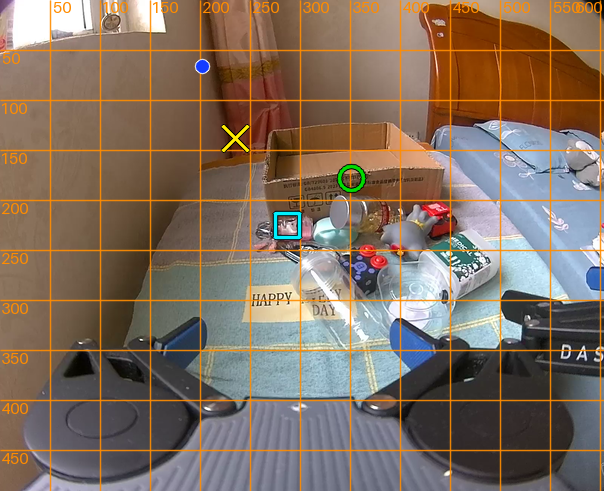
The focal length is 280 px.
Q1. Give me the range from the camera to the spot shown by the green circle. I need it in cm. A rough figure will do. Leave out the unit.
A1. 35

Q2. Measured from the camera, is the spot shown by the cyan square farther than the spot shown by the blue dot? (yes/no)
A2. no

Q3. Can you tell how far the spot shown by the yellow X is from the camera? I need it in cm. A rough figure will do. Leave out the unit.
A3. 103

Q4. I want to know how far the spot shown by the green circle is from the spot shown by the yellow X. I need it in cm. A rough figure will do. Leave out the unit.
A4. 84

